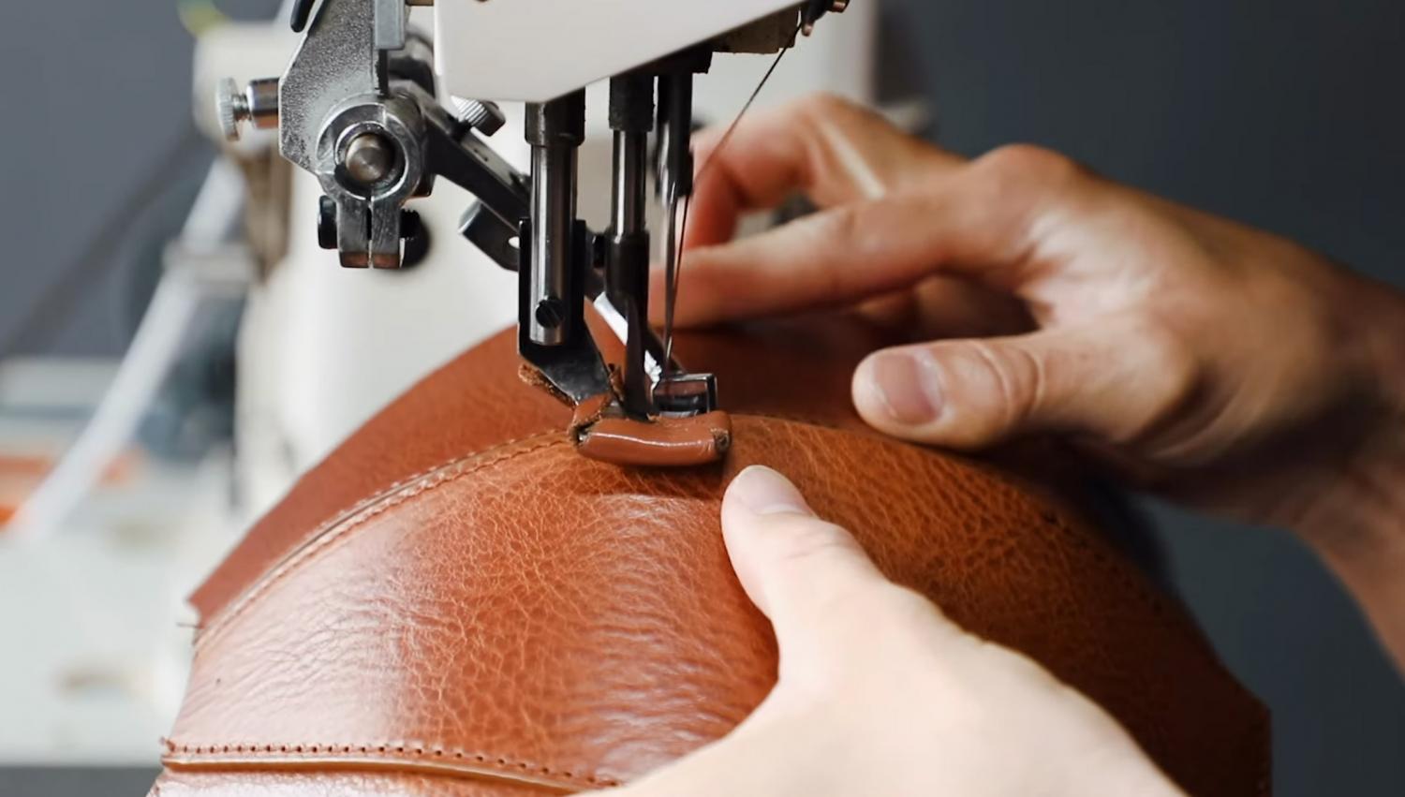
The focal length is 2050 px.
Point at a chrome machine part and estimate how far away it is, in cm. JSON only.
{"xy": [631, 233], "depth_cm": 40.0}
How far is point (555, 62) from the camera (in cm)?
36.5
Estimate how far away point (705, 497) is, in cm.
38.2
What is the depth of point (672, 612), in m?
0.362
